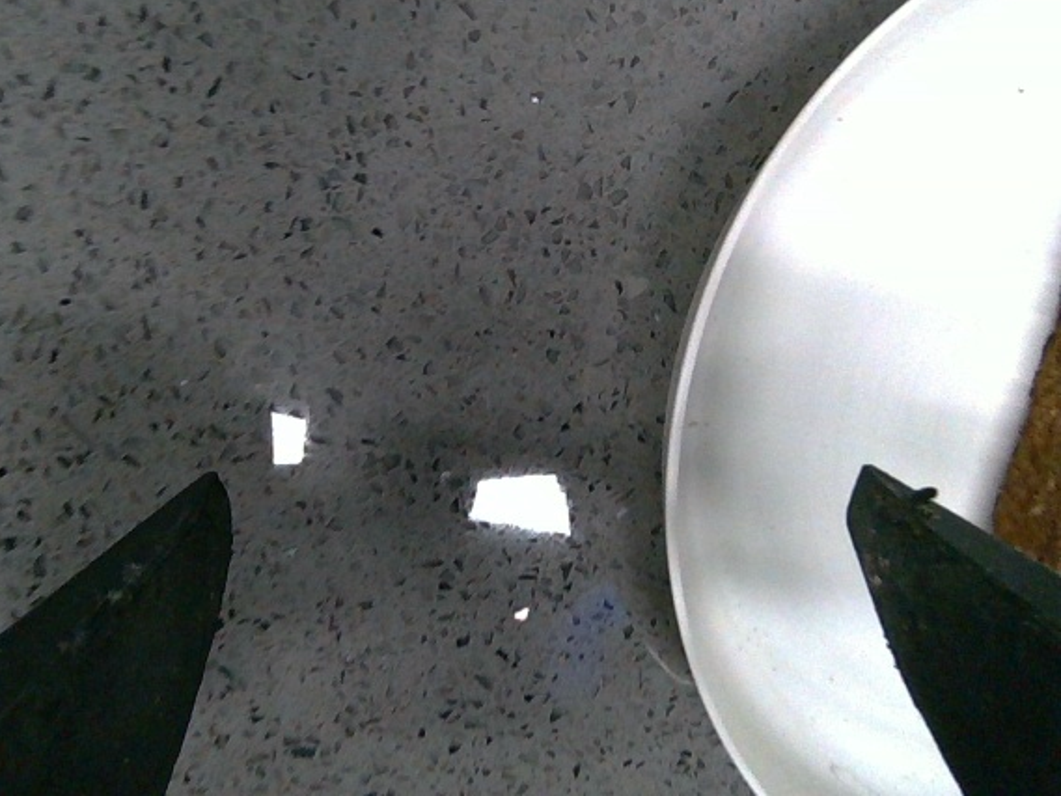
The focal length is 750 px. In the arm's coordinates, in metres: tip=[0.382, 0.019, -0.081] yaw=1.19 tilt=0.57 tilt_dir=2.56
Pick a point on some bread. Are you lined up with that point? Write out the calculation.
Bread: pixel (1030, 496)
Where the gripper would land: (502, 472)
Gap right in the image ≈ 0.097 m
Gap up in the image ≈ -0.004 m
Image right, in the arm's axes = (cos(yaw), sin(yaw)) = (cos(1.19), sin(1.19)) = (0.372, 0.928)
Image up, in the arm's axes = (-sin(yaw), cos(yaw)) = (-0.928, 0.372)
Move = gap right × image right + gap up × image up = 0.097 × (0.372, 0.928) + (-0.004) × (-0.928, 0.372) = (0.040, 0.089) m
Target = tip + move = (0.382, 0.019) + (0.040, 0.089) = (0.422, 0.108) m
Length of the move = √(0.040² + 0.089²) = 0.098 m
Lined up (within 0.02 m)? 0.098 ≥ 0.02, so no
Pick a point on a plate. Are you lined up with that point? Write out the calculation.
Plate: pixel (877, 306)
Where the gripper would land: (502, 472)
Gap right in the image ≈ 0.068 m
Gap up in the image ≈ 0.030 m
Image right, in the arm's axes = (cos(yaw), sin(yaw)) = (cos(1.19), sin(1.19)) = (0.372, 0.928)
Image up, in the arm's axes = (-sin(yaw), cos(yaw)) = (-0.928, 0.372)
Move = gap right × image right + gap up × image up = 0.068 × (0.372, 0.928) + 0.030 × (-0.928, 0.372) = (-0.003, 0.074) m
Target = tip + move = (0.382, 0.019) + (-0.003, 0.074) = (0.379, 0.093) m
Length of the move = √((-0.003)² + 0.074²) = 0.074 m
Lined up (within 0.02 m)? 0.074 ≥ 0.02, so no
